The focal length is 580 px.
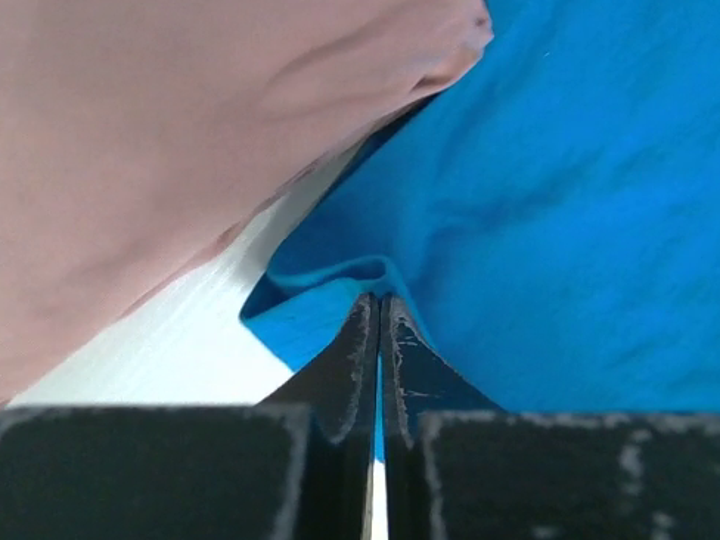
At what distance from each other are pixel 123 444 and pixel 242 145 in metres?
0.158

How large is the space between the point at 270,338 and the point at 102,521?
6.51 inches

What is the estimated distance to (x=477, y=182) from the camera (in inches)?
7.92

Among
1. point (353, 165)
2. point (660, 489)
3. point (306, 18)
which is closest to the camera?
point (660, 489)

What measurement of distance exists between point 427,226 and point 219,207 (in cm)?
7.1

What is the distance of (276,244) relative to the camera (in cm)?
20.8

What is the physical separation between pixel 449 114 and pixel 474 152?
0.016 m

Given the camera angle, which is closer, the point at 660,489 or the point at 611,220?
the point at 660,489

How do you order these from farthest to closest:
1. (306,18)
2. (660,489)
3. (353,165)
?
1. (353,165)
2. (306,18)
3. (660,489)

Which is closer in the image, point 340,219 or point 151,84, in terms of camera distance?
point 151,84

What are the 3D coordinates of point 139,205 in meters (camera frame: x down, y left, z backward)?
(-0.020, 0.070, -0.185)

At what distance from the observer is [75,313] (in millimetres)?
198

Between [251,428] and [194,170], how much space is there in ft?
0.520

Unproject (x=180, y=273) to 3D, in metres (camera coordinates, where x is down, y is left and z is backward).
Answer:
(0.001, 0.064, -0.209)

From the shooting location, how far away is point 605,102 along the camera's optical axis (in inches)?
7.85

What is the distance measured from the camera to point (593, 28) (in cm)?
19.3

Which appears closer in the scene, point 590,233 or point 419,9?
point 419,9

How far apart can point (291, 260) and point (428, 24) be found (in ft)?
0.299

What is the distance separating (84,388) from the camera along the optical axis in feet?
0.729

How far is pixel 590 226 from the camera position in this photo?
0.208 meters

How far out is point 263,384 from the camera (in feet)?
0.730

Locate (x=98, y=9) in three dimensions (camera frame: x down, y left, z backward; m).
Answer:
(-0.076, 0.076, -0.167)

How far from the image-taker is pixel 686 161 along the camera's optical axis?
205 mm
